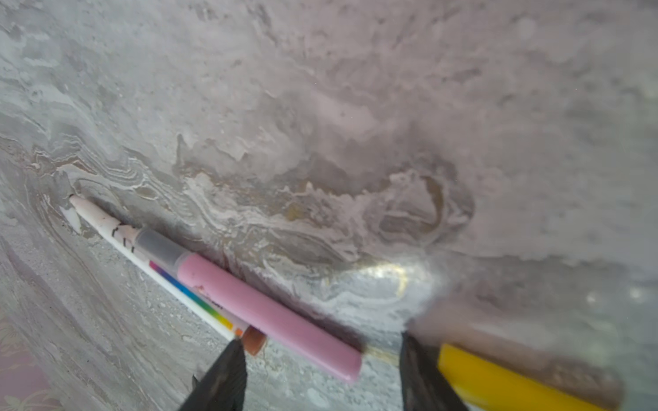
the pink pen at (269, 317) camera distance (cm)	11.2
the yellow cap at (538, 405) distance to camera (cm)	7.9
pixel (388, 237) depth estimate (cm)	8.5
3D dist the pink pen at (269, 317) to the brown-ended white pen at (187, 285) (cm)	3.8
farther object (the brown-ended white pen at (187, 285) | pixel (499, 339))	brown-ended white pen at (187, 285)
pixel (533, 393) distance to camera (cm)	8.0
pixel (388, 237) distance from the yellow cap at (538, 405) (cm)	5.2
